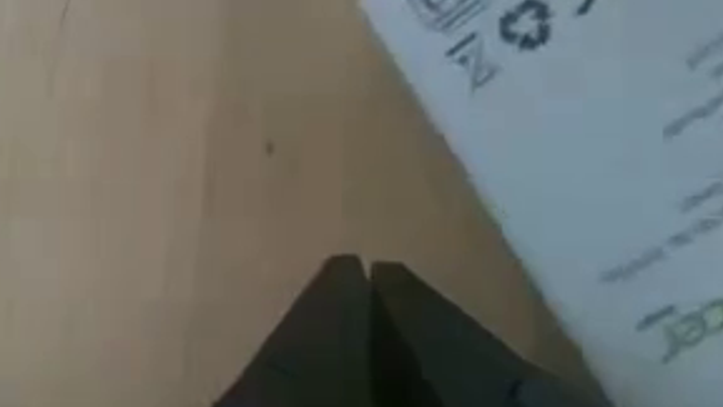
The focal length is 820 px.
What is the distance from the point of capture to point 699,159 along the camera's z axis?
0.09 m

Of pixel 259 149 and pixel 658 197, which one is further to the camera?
pixel 259 149

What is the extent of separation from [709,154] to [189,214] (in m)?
0.07

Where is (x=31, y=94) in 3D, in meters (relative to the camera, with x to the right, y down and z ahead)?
(-0.052, -0.017, 0.125)

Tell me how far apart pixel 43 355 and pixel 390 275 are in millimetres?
50

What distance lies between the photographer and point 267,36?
0.13m

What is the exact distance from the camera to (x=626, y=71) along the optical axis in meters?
0.09

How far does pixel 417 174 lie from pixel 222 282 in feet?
0.10

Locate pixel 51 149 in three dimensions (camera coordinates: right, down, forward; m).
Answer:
(-0.047, -0.008, 0.121)

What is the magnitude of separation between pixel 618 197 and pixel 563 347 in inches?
0.89

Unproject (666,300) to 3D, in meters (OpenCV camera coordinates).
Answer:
(0.030, 0.010, 0.085)

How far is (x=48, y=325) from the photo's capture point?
112 mm

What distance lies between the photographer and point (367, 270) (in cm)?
11.2

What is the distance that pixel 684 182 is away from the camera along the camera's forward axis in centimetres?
8.6

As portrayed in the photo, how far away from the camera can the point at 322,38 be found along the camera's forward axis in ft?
0.41

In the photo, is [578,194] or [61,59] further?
[61,59]

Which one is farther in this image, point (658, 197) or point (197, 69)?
point (197, 69)

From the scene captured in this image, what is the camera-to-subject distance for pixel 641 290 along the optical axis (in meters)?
0.09

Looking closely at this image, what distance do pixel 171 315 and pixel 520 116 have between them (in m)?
0.05

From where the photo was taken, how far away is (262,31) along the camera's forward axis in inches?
4.98
